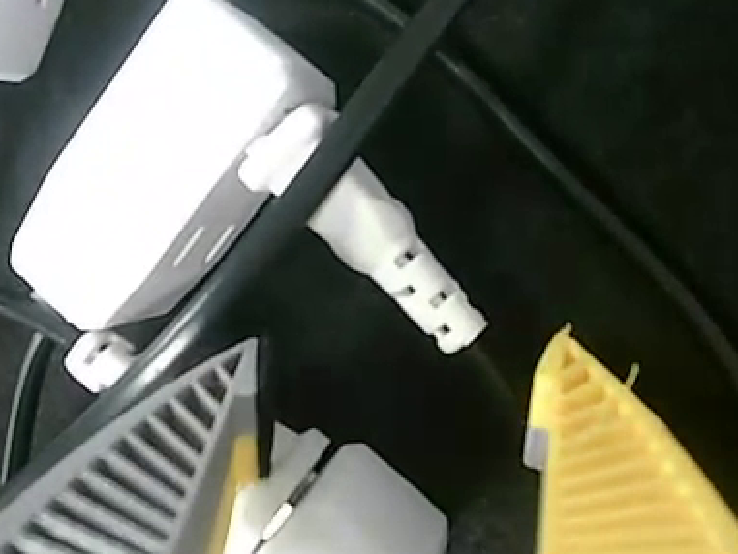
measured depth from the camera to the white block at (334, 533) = 12.1 centimetres
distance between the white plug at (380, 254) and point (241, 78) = 3.0 centimetres
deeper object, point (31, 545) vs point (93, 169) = Point (93, 169)
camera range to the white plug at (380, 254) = 12.1 centimetres
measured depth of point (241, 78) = 11.3 centimetres
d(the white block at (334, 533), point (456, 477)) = 2.4 centimetres
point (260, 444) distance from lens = 11.7 centimetres
